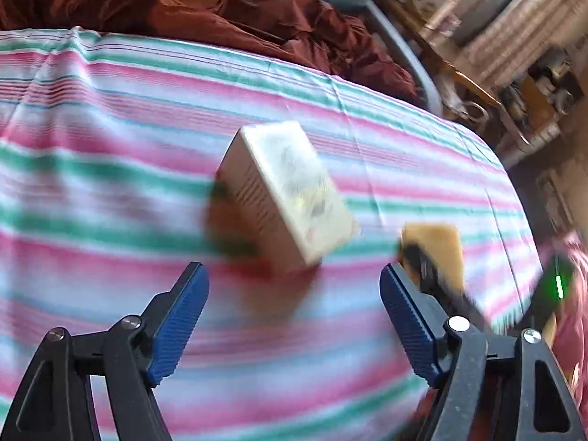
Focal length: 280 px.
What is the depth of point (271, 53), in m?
0.333
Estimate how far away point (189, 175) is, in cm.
19.9
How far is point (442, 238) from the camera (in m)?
0.231
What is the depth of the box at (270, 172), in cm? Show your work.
Actual size ≈ 9.8 cm
Opposite edges: (243, 126), (321, 259)
Size in pixels = √((321 − 243)² + (259 − 126)²) = 154 px
Distance from the camera = focal length × actual size / size in pixels = 280 × 9.8 / 154 = 17.8 cm
